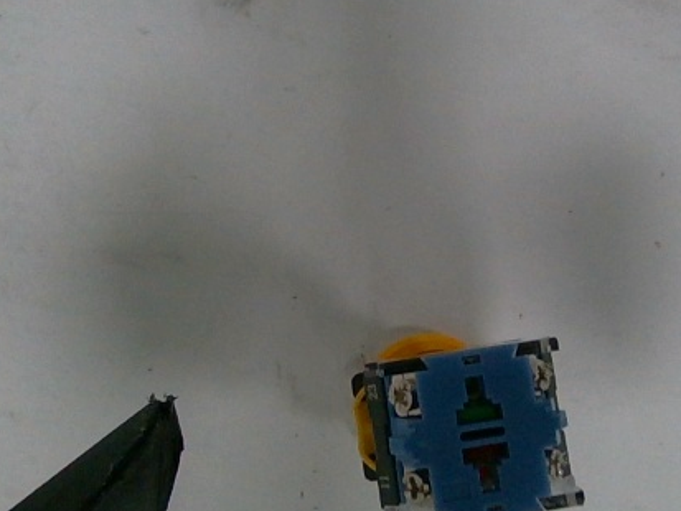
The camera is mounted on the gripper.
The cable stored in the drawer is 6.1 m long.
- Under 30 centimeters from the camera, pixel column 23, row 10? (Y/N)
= Y
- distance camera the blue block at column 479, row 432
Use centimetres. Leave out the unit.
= 11.5
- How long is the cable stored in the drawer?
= The cable stored in the drawer is 6.1 m long.
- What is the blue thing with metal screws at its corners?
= An electrical switch contact block
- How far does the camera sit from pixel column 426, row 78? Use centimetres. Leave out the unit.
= 20.5
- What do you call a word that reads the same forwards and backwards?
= It is called a palindrome.
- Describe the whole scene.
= A pale, mostly empty surface with small specks and soft shadows fills most of the view. Near the bottom, right of center, is a blue electrical component with screw terminals and a yellow part partly hidden behind it. A dark, pointed gripper finger reaches in from the lower left corner.
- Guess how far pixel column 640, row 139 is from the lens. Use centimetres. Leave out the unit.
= 20.3
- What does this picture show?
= A blue and black electrical part with metal screws and a yellow piece behind it sits on a whitish, slightly marked surface, with a dark pointed tip at the lower left.
